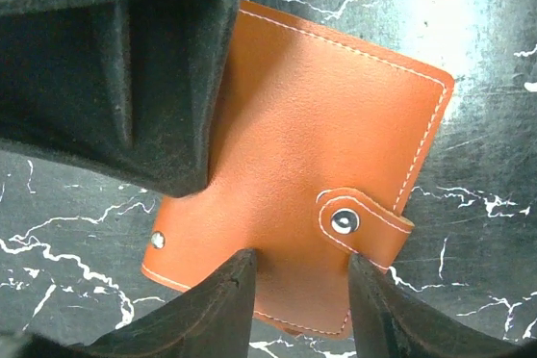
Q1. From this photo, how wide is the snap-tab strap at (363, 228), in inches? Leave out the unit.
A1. 0.8

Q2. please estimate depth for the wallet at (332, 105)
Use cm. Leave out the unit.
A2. 13.5

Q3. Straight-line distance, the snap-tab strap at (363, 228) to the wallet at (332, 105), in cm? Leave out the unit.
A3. 4.2

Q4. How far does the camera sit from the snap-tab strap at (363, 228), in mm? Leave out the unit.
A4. 142

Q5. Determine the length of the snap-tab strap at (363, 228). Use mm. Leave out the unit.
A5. 33

